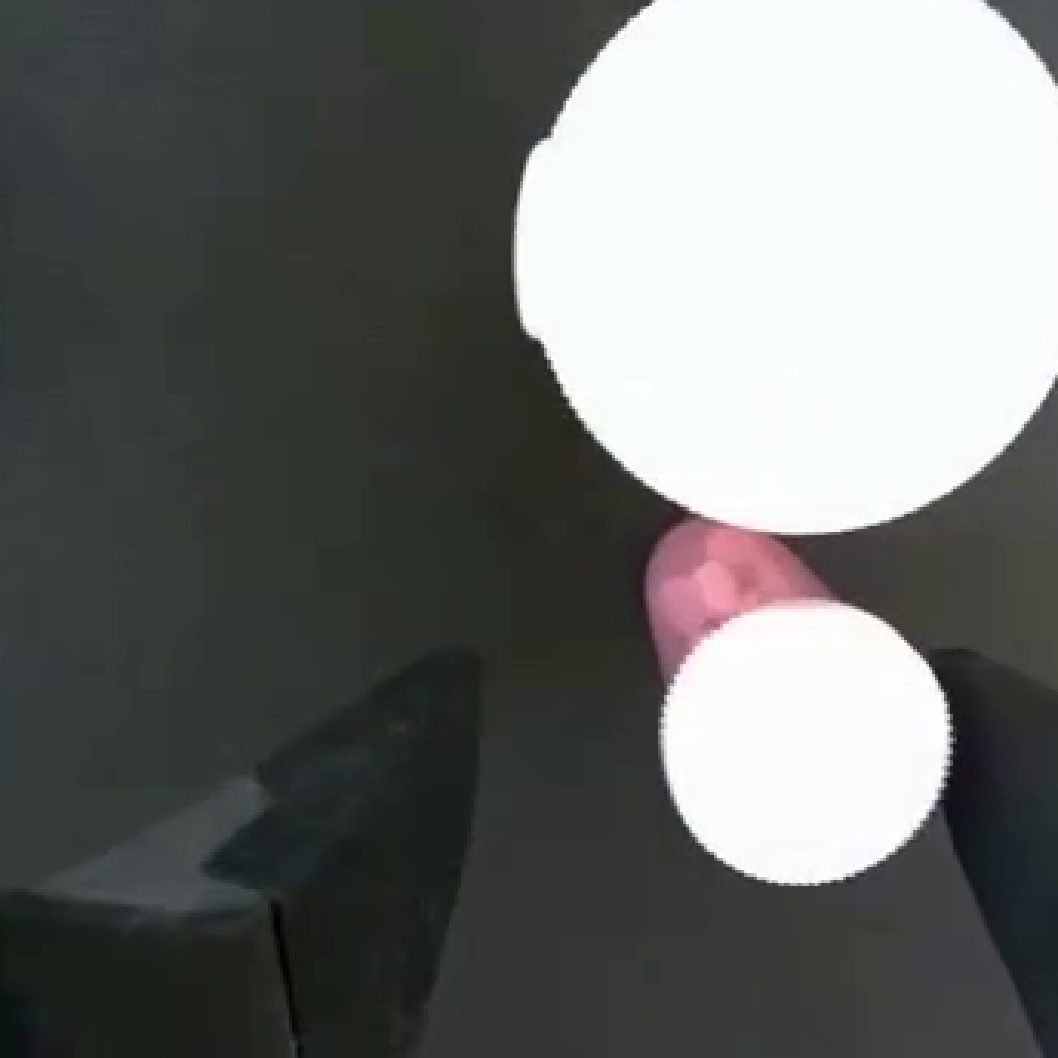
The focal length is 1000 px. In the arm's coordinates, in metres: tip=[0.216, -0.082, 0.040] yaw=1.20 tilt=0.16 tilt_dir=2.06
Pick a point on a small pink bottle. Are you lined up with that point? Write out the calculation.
Small pink bottle: at (804, 733)
Going straight down, the gripper lands at: (709, 687)
Error right in the image ≈ 0.004 m
Error up in the image ≈ 0.005 m (measured parallel to the ground, though from here the point appears below the landing spot)
Image right, in the arm's axes = (cos(yaw), sin(yaw)) = (cos(1.20), sin(1.20)) = (0.362, 0.932)
Image up, in the arm's axes = (-sin(yaw), cos(yaw)) = (-0.932, 0.362)
Move = error right * image right + error up * image up = 0.004 * (0.362, 0.932) + 0.005 * (-0.932, 0.362) = (-0.003, 0.006) m
Target = tip + move = (0.216, -0.082) + (-0.003, 0.006) = (0.213, -0.076) m
Distance to move = sqrt((-0.003)^2 + 0.006^2) = 0.007 m
Lined up (within 0.02 m)? 0.007 < 0.02, so yes
